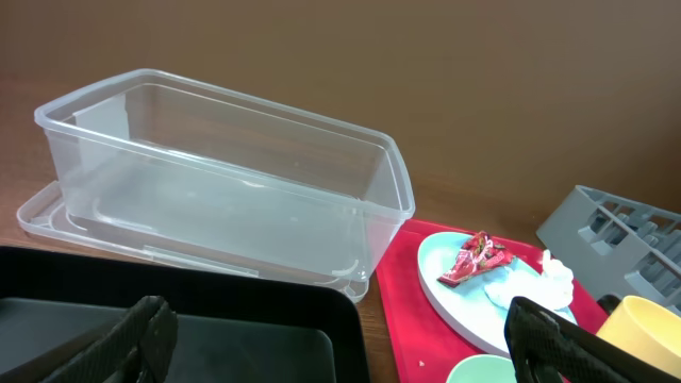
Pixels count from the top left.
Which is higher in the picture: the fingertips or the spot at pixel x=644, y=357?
the fingertips
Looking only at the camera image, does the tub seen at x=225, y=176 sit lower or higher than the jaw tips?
higher
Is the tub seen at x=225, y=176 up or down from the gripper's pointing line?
down
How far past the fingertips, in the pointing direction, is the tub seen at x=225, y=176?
about 0.175 m
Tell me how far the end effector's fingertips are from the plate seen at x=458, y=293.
about 0.326 m
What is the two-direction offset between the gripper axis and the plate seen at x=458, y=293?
0.131 m to the right and 0.197 m down
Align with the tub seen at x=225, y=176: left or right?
left
